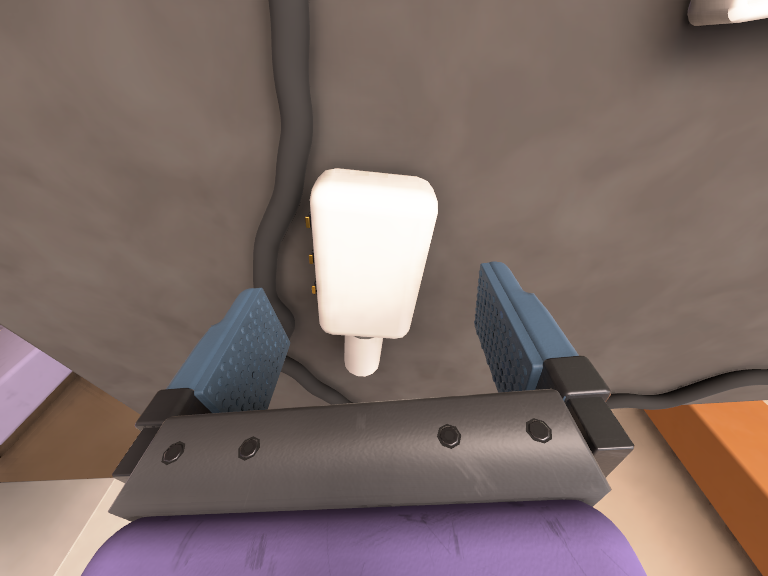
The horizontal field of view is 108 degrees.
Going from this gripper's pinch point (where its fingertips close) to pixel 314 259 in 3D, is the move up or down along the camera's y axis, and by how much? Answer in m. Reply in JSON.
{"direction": "up", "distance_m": 0.024}

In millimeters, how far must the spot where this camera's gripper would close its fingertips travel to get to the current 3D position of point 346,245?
32

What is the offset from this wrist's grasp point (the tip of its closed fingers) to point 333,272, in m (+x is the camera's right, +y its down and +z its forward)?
(-0.021, -0.017, 0.011)

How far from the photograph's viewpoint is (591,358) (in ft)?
0.819

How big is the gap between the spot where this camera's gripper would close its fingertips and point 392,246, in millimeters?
30

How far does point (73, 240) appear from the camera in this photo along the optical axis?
0.560 ft

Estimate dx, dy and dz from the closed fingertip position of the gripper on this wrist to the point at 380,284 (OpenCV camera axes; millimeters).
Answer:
(3, -11, 16)

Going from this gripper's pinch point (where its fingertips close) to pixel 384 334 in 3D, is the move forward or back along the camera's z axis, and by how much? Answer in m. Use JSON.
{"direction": "forward", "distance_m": 0.043}

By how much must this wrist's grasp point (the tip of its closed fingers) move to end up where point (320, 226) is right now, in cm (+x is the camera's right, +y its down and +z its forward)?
(-2.4, -3.7, -0.5)

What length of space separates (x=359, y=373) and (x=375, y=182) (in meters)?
0.142

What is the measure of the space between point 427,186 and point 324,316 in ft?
0.304

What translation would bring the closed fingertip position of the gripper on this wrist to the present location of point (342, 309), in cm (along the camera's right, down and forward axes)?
(-1.9, 0.3, 2.9)

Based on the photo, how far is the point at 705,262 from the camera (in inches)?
7.10

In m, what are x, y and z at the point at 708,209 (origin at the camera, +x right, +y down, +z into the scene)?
(0.183, -0.044, 0.156)

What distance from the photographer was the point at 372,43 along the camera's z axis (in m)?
0.111

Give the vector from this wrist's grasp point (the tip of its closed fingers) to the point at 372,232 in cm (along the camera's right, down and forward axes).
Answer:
(-0.1, -3.5, -0.4)

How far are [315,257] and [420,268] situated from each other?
0.178 ft

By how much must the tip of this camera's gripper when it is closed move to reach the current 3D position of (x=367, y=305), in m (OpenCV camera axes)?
(-0.005, 0.001, 0.027)

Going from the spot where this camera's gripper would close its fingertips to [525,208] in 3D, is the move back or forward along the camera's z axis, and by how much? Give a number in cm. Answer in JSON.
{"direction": "forward", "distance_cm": 2.5}

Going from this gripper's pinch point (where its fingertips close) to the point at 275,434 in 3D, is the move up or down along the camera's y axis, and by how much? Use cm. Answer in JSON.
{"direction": "down", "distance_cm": 2.4}
